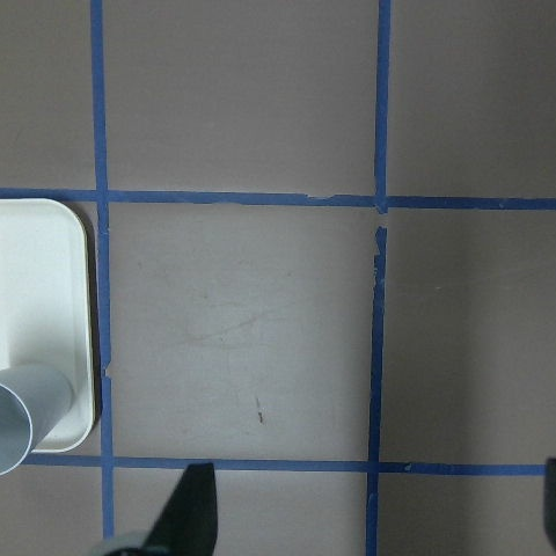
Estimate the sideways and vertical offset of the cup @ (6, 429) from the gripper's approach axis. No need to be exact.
30 cm left / 10 cm down
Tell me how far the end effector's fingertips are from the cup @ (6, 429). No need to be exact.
42 cm
